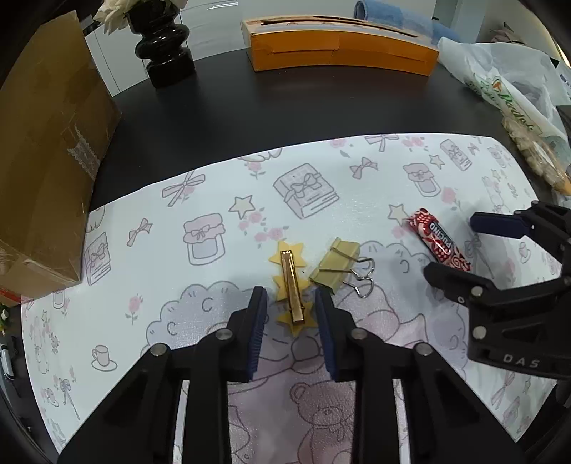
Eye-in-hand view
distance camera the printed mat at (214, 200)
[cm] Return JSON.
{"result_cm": 15.5}
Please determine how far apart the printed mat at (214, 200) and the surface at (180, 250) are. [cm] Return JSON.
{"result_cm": 4.5}
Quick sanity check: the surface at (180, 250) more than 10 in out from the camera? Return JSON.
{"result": false}
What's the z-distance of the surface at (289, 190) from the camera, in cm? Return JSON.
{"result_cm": 15.8}
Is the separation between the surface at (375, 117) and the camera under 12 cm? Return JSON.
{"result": false}
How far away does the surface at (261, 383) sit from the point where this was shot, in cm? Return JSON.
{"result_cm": 10.6}
